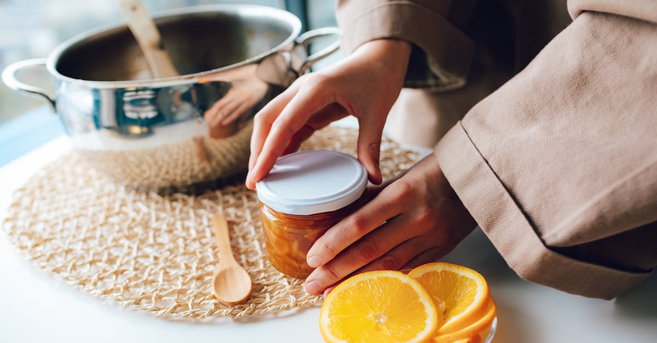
The true length of the glass jar at (305, 203), not its pixel size, is 8.9 centimetres.
Measured along its longest side, the pot body at (176, 105) is about 23.9 centimetres.
Physically, the rolled-up cuff at (519, 228) is about 15.1 centimetres in length.
